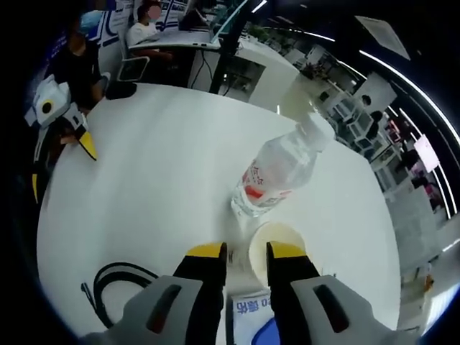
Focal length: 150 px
> So how far is the bottle located at x=282, y=168 from the white paper cup located at x=248, y=258?
A) 13.0 centimetres B) 8.8 centimetres
B
> If I'm looking through this camera, how far away is the white paper cup?
A) 12.3 centimetres B) 6.0 centimetres
A
